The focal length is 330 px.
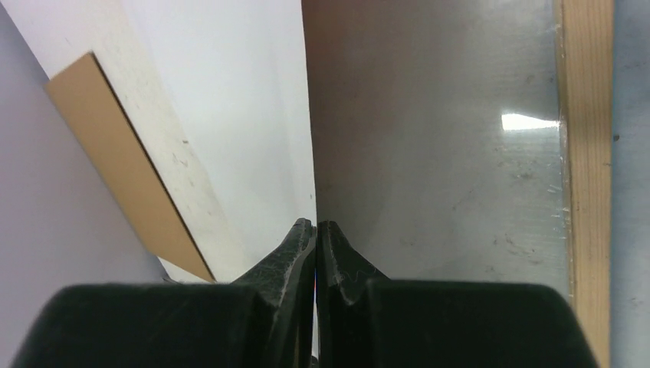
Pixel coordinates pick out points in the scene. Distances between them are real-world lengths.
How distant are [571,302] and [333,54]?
0.678ft

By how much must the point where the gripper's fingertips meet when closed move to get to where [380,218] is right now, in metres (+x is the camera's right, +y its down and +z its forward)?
(0.049, 0.009, 0.117)

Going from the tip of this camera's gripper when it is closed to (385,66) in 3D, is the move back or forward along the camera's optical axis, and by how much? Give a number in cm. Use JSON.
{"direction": "forward", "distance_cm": 5.1}

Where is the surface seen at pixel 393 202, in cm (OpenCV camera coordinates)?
(5.3, 1.4, 25.0)

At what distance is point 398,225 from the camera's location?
259 millimetres

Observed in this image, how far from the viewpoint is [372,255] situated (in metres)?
0.296

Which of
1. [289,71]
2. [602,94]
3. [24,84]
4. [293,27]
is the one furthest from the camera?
[24,84]

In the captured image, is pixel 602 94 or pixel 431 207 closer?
pixel 602 94

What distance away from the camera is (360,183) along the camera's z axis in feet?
0.856

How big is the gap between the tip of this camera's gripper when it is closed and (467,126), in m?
0.107

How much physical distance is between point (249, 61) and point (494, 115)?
0.611 ft

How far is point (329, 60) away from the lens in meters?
0.222

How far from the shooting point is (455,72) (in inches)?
7.01

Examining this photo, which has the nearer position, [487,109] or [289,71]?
[487,109]

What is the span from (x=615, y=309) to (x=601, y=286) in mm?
36

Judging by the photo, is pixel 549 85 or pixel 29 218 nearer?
pixel 549 85

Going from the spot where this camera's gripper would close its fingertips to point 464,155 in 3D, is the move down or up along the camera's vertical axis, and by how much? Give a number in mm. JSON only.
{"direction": "up", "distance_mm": 35}

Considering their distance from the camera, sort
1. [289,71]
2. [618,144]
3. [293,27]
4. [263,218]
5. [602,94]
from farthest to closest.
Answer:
[263,218], [289,71], [293,27], [618,144], [602,94]

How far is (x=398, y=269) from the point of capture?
0.931 ft

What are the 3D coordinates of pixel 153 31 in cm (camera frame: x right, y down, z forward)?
(-17.0, -15.3, 33.3)

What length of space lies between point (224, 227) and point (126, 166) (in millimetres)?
250

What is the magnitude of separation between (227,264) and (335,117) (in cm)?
36.5

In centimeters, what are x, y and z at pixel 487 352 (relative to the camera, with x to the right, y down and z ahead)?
(1.5, 1.5, 3.0)

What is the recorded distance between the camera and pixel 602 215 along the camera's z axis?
0.503ft

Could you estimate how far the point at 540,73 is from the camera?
15.5 centimetres

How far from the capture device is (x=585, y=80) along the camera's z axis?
131 millimetres

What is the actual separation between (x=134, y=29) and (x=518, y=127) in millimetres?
378
